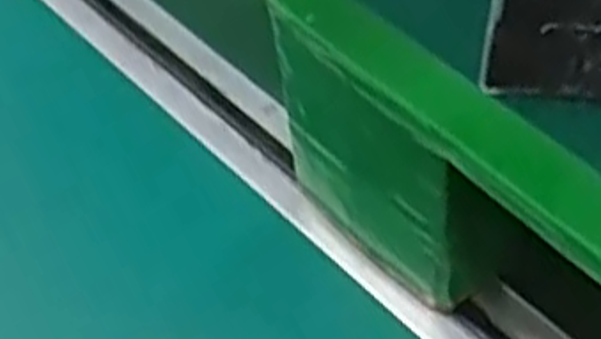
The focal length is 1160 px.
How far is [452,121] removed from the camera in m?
0.36

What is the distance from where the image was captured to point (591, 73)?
36.5 cm

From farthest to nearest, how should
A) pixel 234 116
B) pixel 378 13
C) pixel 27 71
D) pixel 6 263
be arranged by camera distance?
1. pixel 6 263
2. pixel 27 71
3. pixel 234 116
4. pixel 378 13

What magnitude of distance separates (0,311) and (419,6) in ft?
1.41

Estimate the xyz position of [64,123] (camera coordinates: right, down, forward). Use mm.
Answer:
(-133, -26, 671)

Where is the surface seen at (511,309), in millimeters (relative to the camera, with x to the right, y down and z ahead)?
(82, 55, 448)

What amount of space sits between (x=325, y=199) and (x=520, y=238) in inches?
3.09

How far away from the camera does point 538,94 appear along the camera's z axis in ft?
1.19

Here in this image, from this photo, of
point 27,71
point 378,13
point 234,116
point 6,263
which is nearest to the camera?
point 378,13

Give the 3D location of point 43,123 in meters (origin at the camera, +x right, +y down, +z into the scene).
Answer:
(-0.145, -0.026, 0.671)

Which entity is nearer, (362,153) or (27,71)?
(362,153)

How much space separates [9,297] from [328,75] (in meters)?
0.39

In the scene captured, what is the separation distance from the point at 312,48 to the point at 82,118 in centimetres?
30.2

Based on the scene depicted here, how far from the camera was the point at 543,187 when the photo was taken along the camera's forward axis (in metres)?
0.34

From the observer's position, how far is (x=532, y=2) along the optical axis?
0.39 metres

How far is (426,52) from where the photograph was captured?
1.235ft

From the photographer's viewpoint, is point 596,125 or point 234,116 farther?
point 234,116

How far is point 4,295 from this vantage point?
722 mm

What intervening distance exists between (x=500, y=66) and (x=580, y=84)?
0.087ft

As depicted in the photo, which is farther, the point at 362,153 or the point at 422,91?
the point at 362,153

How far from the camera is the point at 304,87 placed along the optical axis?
1.400 ft

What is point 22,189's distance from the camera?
2.276 feet

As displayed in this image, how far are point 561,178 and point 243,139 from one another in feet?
0.67
